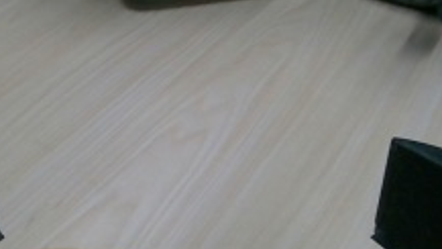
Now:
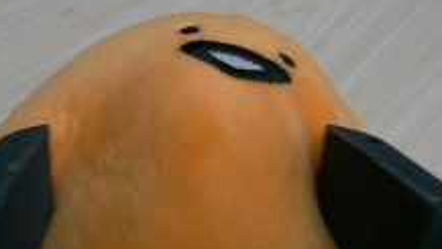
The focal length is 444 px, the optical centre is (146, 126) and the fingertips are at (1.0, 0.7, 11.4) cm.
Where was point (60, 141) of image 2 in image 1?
out of view
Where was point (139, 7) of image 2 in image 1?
[47, 158]
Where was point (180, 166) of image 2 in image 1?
out of view
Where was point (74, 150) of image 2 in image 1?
out of view
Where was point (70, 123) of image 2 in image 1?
out of view
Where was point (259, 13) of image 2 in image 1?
[155, 146]
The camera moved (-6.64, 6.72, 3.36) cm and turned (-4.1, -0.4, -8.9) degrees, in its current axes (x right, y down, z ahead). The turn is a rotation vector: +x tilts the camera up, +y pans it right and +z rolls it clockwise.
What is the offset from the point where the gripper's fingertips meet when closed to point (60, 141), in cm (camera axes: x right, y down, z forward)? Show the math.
Match in image 1: out of view, so can't triangulate
Depth ≈ 10.2 cm
Right of the camera = (x - centre x) * depth / focal length = (60 - 146) * 10.2 / 444 = -2.0 cm
Down from the camera = (y - centre y) * depth / focal length = (141 - 126) * 10.2 / 444 = 0.3 cm
Offset = (right, down, depth) - fingertips = (-2.0, 0.3, 10.2) - (1.0, 0.7, 11.4) = (-3.0, -0.4, -1.2) cm
Between the fingers? maybe
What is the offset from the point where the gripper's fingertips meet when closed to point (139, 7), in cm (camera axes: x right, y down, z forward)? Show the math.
Match in image 1: (47, 158)
Lens distortion: small
Without the rotation = (47, 158) rotated by (4.1, 0.4, 8.9) degrees = (49, 111)
Disparity in y = 111 - 7 = 104 px
Pixels from centre = 111 - 126 = -15 px
Depth = (focal length * move down - pixels from centre * move ahead) / disparity = (444 * 6.72 - (-15) * 3.36) / 104 = (2983.68 - (-50.4)) / 104 = 3034.08 / 104 = 29.2 cm
Right of the camera = (x - centre x) * depth / focal length = (139 - 146) * 29.2 / 444 = -0.5 cm
Down from the camera = (y - centre y) * depth / focal length = (7 - 126) * 29.2 / 444 = -7.8 cm
Offset = (right, down, depth) - fingertips = (-0.5, -7.8, 29.2) - (1.0, 0.7, 11.4) = (-1.5, -8.5, 17.8) cm
Between the fingers? no
